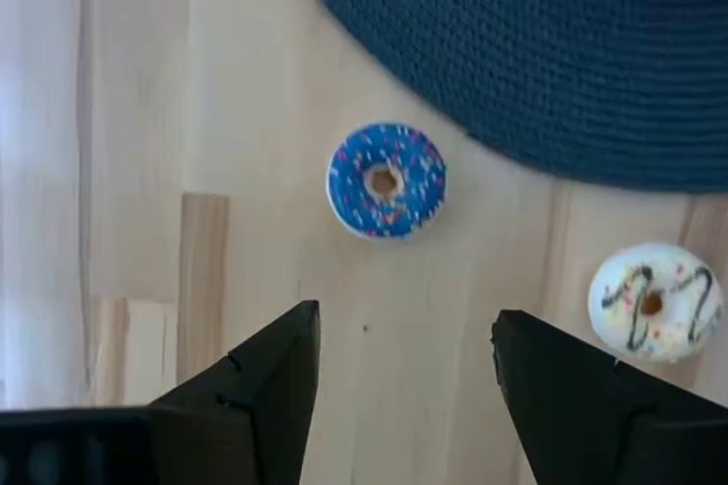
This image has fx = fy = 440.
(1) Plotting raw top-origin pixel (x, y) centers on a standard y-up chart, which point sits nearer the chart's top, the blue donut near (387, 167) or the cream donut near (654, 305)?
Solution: The cream donut.
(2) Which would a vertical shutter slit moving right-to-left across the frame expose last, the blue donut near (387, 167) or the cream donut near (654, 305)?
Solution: The blue donut.
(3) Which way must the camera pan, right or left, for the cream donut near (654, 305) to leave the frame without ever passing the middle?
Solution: Left.
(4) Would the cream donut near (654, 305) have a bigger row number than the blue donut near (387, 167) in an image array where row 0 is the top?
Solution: Yes.
